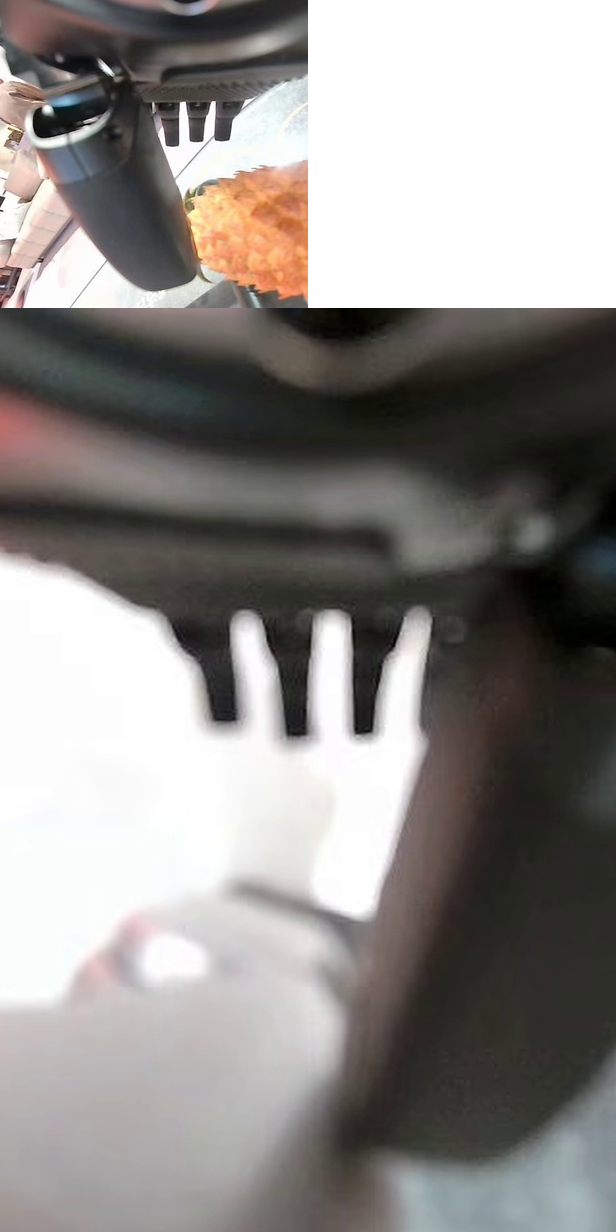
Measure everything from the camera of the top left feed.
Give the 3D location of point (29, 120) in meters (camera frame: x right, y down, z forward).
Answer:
(-0.029, -0.008, 0.051)

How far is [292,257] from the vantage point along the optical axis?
0.087 meters

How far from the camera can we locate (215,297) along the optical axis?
0.476ft

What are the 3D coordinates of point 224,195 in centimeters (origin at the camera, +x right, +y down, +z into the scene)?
(3.5, 2.0, 9.7)

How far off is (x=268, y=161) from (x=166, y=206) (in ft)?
0.632

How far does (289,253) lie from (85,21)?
0.115 m

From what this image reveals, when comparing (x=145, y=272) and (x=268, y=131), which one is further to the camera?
(x=268, y=131)

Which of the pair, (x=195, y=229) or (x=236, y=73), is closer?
(x=236, y=73)

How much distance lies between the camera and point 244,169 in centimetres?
23.4

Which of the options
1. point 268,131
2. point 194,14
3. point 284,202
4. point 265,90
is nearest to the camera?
point 194,14

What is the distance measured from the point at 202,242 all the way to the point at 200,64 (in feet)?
0.262

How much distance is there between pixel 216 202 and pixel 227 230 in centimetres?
1.4

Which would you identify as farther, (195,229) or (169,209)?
(195,229)

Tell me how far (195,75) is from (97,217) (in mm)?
45

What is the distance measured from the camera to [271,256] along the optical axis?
89mm

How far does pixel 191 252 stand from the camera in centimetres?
8.0

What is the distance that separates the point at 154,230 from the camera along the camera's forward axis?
0.062m

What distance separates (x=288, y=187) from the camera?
0.095m

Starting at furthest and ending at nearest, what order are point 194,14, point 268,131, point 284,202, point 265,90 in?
point 268,131
point 284,202
point 265,90
point 194,14

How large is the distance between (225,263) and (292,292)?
1.40 inches

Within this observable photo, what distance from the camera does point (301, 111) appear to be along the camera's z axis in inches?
7.95

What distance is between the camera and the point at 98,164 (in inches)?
1.91

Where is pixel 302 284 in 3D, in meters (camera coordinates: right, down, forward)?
(0.072, 0.064, 0.089)
